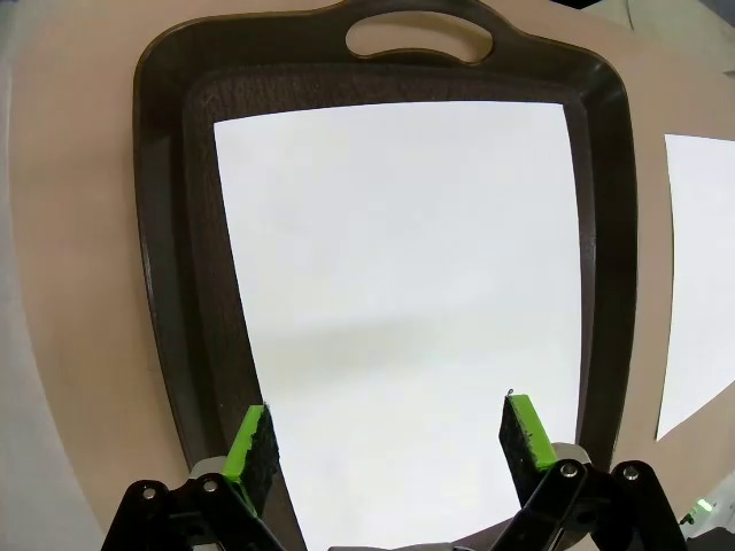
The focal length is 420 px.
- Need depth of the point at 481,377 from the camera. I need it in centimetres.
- around 24.6 cm
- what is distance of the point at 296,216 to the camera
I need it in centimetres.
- around 20.2 cm
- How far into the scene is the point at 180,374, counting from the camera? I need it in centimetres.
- around 18.5 cm
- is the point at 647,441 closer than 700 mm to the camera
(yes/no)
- yes
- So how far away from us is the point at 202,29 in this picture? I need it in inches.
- around 6.4 in
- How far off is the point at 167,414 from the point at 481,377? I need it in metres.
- around 0.187 m
